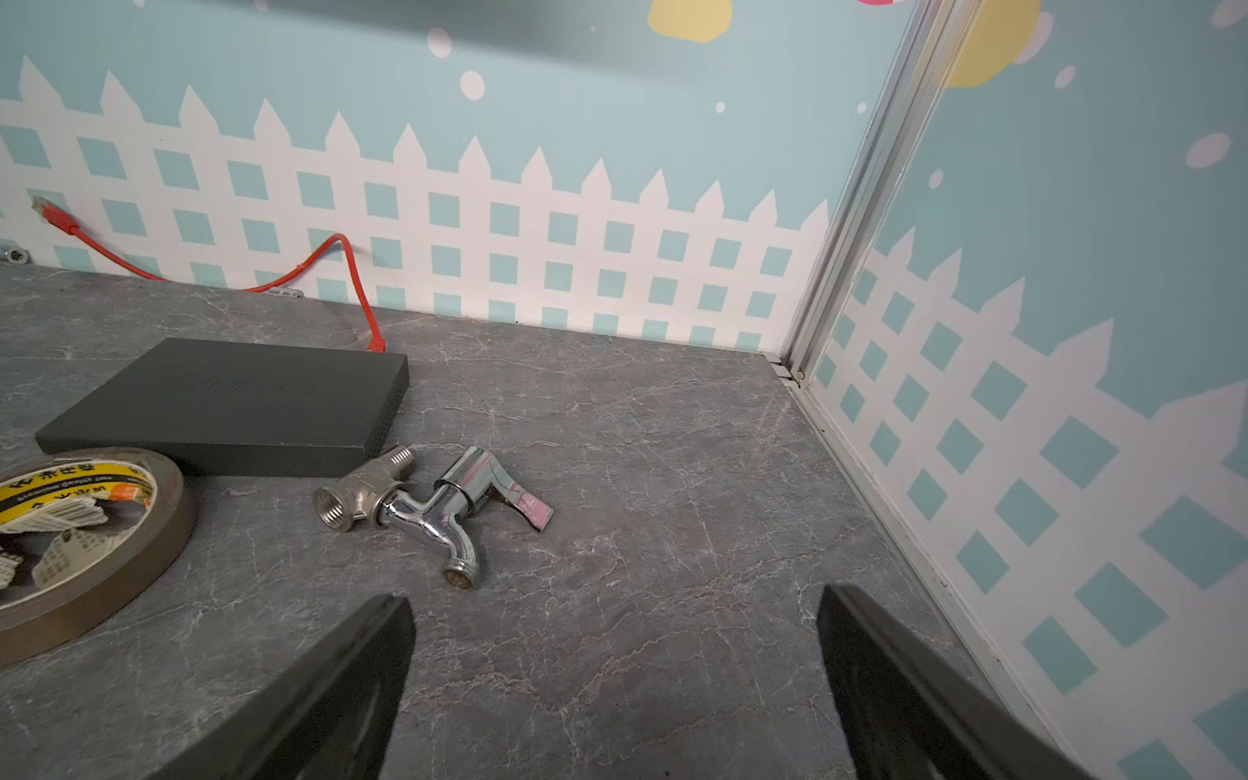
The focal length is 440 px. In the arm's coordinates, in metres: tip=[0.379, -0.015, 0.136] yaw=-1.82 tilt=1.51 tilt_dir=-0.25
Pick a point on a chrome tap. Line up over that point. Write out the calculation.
Chrome tap: at (433, 505)
Where the gripper would land: below the image
Offset right in the image ≈ -0.089 m
Offset up in the image ≈ 0.121 m
Image right, in the arm's axes = (cos(yaw), sin(yaw)) = (cos(-1.82), sin(-1.82)) = (-0.247, -0.969)
Image up, in the arm's axes = (-sin(yaw), cos(yaw)) = (0.969, -0.247)
Move = offset right × image right + offset up × image up = -0.089 × (-0.247, -0.969) + 0.121 × (0.969, -0.247) = (0.139, 0.056) m
Target = tip + move = (0.379, -0.015) + (0.139, 0.056) = (0.518, 0.041) m
Length of the move = √(0.139² + 0.056²) = 0.150 m
Lined up before moving (within 0.02 m)? 0.150 ≥ 0.02, so no
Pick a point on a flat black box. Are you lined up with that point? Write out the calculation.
Flat black box: at (229, 404)
Where the gripper would land: below the image
Offset right in the image ≈ -0.234 m
Offset up in the image ≈ 0.170 m
Image right, in the arm's axes = (cos(yaw), sin(yaw)) = (cos(-1.82), sin(-1.82)) = (-0.247, -0.969)
Image up, in the arm's axes = (-sin(yaw), cos(yaw)) = (0.969, -0.247)
Move = offset right × image right + offset up × image up = -0.234 × (-0.247, -0.969) + 0.170 × (0.969, -0.247) = (0.223, 0.185) m
Target = tip + move = (0.379, -0.015) + (0.223, 0.185) = (0.602, 0.170) m
Length of the move = √(0.223² + 0.185²) = 0.290 m
Lined up (within 0.02 m)? 0.290 ≥ 0.02, so no
